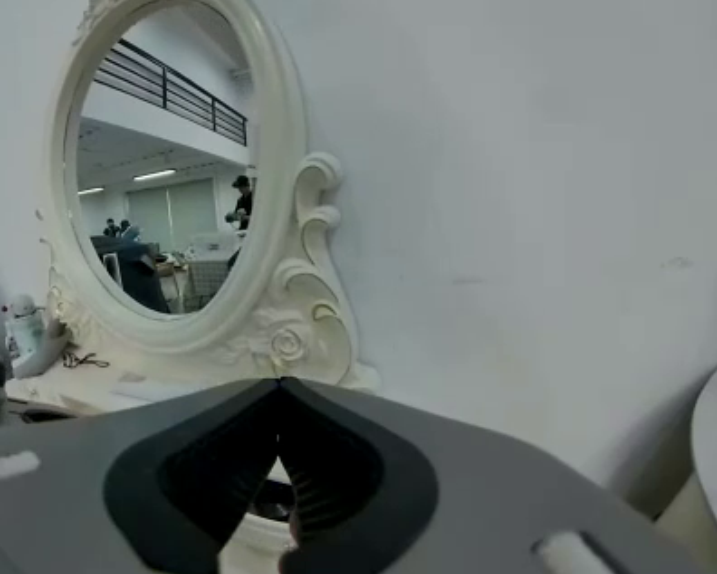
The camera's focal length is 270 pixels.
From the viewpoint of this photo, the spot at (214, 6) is 23.0 cm away.
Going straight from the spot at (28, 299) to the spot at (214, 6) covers 73.5 cm.
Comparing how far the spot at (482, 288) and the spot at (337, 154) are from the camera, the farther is the spot at (482, 288).
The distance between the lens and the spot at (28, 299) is 34.2 cm.
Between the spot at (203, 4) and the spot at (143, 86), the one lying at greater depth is the spot at (143, 86).
